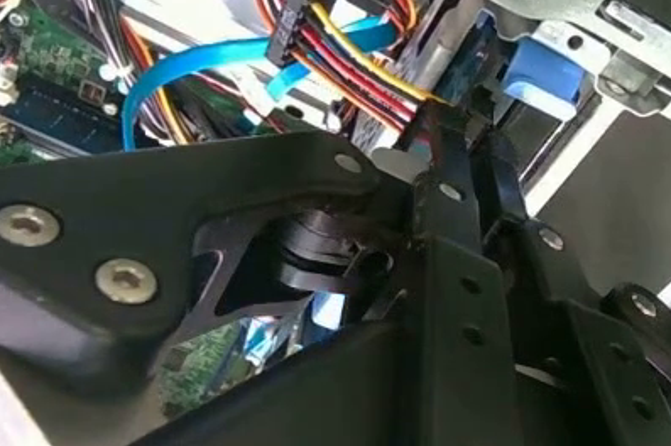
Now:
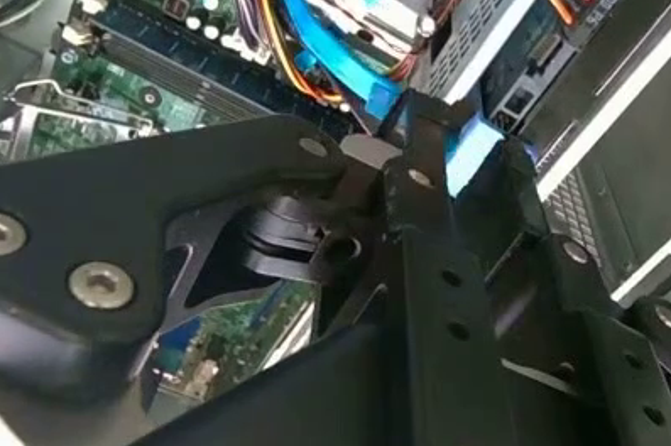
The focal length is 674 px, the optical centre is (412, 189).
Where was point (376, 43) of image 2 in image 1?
[306, 118]
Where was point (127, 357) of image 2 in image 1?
on the gripper
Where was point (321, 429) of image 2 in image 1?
on the gripper
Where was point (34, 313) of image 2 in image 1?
on the gripper
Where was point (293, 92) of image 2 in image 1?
hidden
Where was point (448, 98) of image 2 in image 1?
hidden
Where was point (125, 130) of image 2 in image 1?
hidden
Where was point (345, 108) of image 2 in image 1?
hidden
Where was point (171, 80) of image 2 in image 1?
hidden
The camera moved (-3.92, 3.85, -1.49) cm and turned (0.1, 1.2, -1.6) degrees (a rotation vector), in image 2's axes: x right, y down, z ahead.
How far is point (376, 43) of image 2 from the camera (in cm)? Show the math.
Match in image 1: (306, 118)
Lens distortion: small
Without the rotation = (306, 118) rotated by (-0.1, -1.2, 1.6) degrees = (294, 116)
Disparity in x = 294 − 376 = -82 px
Pixels from centre = 294 − 412 = -118 px
Depth = (focal length × move right − pixels from centre × move ahead) ÷ disparity = (674 × (-3.92) − (-118) × (-1.49)) ÷ (-82) = (-2642.08 − 175.82) ÷ (-82) = -2817.9 ÷ (-82) = 34.4 cm
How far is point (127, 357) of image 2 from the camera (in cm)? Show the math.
Match in image 1: it moves with the camera, so can't triangulate
Depth ≈ 6.6 cm
